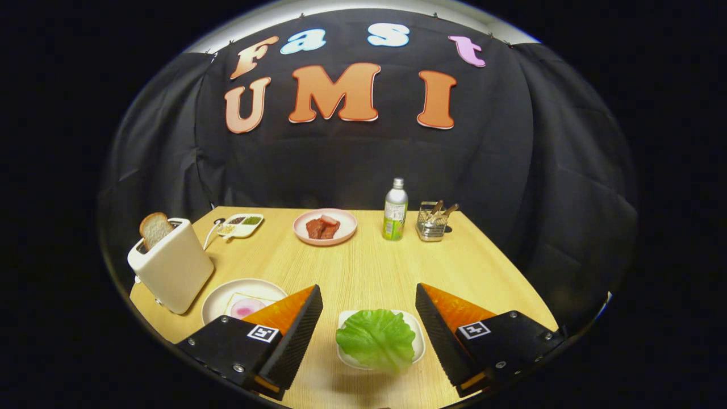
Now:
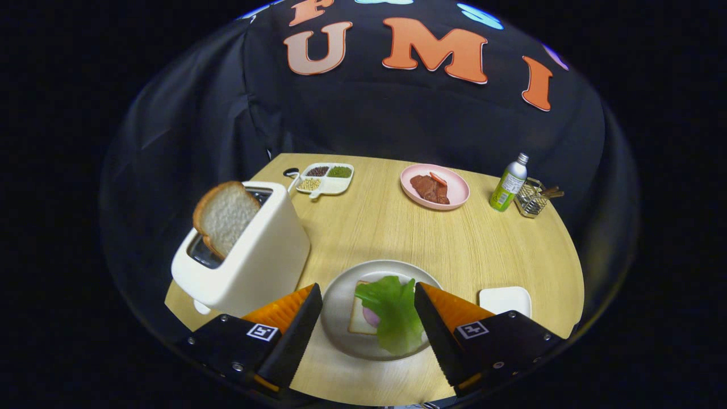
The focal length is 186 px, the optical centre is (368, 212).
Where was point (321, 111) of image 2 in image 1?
[249, 167]
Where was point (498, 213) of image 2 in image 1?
[390, 243]
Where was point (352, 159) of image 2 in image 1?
[267, 210]
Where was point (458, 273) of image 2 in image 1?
[324, 297]
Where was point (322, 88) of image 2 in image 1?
[249, 147]
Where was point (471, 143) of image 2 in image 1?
[373, 182]
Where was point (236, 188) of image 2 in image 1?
[162, 217]
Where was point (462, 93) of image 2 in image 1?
[356, 134]
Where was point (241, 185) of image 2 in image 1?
[165, 217]
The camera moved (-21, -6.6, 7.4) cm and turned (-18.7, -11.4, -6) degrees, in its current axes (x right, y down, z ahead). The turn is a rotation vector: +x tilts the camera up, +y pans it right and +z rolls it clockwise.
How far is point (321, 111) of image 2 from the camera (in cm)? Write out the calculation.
Match in image 1: (249, 167)
Lens distortion: too large to triangulate
Depth ~ 68.8 cm
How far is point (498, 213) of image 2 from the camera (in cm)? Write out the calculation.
Match in image 1: (390, 243)
Lens distortion: too large to triangulate
Depth ~ 44.9 cm
